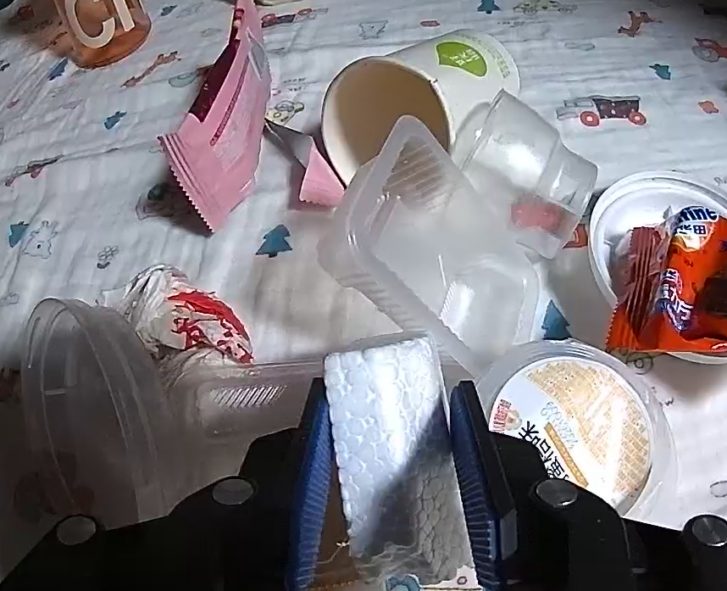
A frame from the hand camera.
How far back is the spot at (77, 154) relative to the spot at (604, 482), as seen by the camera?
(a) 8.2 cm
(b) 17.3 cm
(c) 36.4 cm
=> b
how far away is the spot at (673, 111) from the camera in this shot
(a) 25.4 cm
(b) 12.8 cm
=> a
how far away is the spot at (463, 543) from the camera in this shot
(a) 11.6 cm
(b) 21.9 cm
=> a
